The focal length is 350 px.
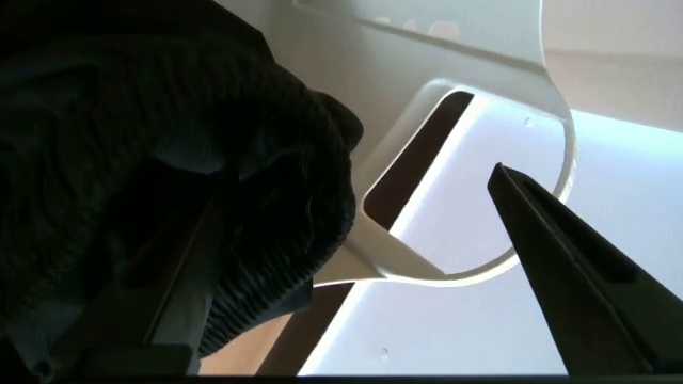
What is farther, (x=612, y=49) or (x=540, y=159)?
(x=540, y=159)

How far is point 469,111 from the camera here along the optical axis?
1.876ft

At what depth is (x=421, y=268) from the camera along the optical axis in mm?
185

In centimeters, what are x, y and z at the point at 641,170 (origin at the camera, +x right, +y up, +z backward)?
(34.2, 2.4, -38.7)

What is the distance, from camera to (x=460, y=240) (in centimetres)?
51.9

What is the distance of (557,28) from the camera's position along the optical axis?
0.383m

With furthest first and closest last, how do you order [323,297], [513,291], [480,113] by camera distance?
[323,297]
[480,113]
[513,291]

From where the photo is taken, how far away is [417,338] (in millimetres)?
519

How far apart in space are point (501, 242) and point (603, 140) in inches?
6.94

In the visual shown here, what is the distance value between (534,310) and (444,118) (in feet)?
1.083

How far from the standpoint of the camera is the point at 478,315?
46.7 cm

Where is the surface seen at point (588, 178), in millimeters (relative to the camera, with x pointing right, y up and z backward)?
(307, 15, -422)

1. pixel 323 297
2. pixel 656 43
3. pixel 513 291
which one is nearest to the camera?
pixel 656 43

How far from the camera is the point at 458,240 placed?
52.2cm

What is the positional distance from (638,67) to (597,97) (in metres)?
0.065

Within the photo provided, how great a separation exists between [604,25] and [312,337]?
0.636 metres

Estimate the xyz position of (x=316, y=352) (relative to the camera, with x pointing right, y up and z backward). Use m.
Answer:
(-0.042, -0.303, -0.651)

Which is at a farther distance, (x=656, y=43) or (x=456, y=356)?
(x=456, y=356)

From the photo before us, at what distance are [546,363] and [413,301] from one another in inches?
7.62

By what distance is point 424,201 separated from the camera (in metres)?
0.586

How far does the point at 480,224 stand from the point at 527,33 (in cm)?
34.2

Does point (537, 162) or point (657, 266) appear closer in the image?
point (657, 266)

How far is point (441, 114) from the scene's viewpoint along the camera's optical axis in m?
0.603
